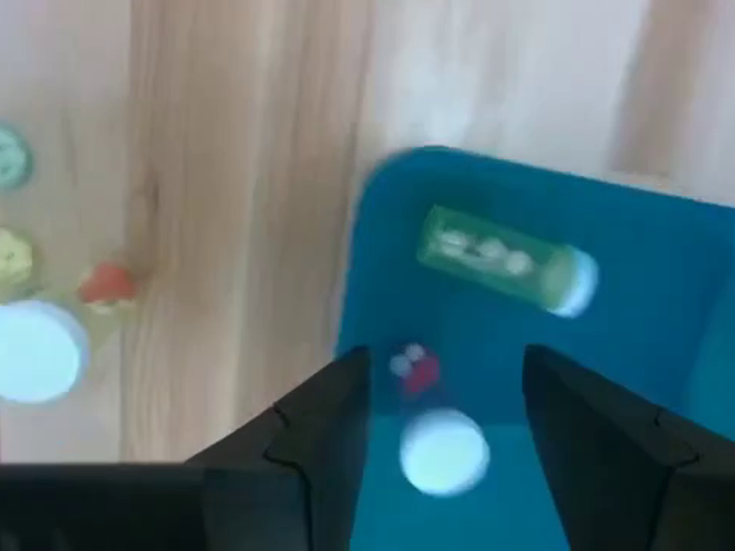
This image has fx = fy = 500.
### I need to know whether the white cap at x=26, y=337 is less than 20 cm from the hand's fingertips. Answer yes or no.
Yes

